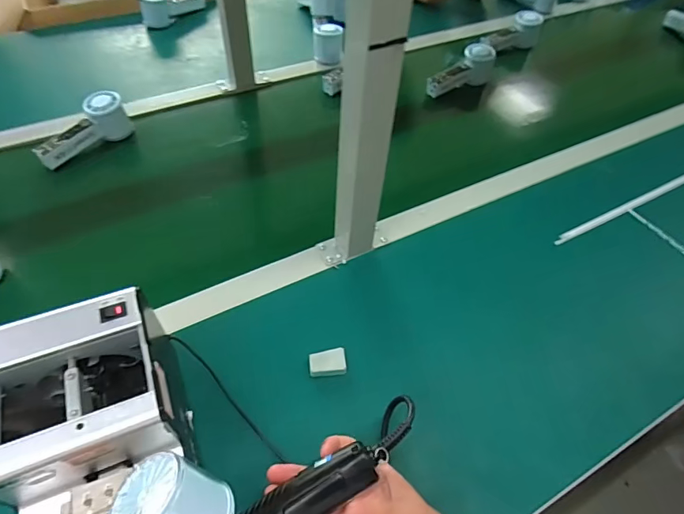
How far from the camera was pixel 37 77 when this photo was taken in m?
0.956

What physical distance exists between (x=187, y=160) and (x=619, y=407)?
79.8 cm

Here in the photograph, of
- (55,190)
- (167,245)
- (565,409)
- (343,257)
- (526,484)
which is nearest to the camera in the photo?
(526,484)

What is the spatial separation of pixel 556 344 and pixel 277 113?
675mm

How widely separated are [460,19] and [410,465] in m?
1.111

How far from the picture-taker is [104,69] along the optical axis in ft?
3.118

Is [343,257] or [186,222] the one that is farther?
[186,222]

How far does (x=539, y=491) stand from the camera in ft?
1.436

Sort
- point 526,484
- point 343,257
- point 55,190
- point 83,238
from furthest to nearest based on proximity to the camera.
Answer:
point 83,238
point 55,190
point 343,257
point 526,484

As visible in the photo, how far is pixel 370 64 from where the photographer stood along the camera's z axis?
1.258 feet

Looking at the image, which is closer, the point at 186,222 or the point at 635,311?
the point at 635,311

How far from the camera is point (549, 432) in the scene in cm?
48.5

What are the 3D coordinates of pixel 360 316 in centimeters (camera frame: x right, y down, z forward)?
(2.3, 7.2, 53.5)

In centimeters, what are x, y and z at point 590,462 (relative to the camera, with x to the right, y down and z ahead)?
(25.4, 21.0, 45.0)

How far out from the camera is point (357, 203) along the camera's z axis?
1.704ft

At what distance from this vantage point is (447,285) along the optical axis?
573 millimetres

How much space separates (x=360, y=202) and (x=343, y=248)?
0.326ft

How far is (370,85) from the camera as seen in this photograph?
1.311 feet

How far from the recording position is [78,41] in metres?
0.960

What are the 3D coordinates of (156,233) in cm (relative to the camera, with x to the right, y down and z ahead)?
(-38.1, -4.8, 90.6)

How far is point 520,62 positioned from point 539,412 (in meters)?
0.863

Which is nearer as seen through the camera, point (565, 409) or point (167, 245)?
point (565, 409)

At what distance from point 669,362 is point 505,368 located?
0.196 meters
